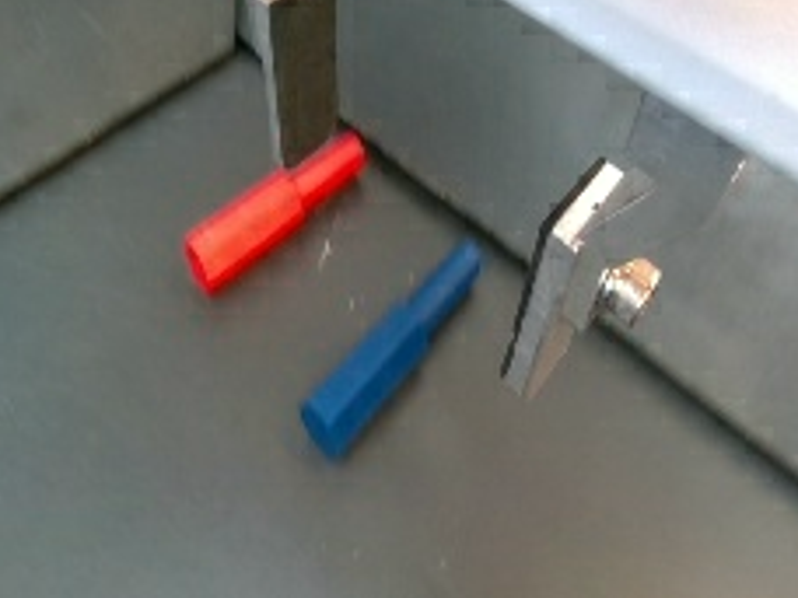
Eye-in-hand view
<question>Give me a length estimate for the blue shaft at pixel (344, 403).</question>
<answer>around 10.1 cm</answer>
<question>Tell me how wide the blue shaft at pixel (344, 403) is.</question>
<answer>around 2.2 cm</answer>
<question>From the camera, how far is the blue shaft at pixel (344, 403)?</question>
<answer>around 20.8 cm</answer>
